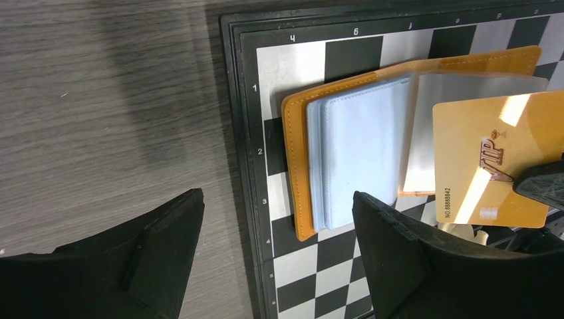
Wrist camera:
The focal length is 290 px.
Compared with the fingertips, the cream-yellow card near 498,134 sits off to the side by 11.1cm to the right.
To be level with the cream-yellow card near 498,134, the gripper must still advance 1.8cm.
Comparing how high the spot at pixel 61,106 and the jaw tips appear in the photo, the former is higher.
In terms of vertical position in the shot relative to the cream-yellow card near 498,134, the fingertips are further down.
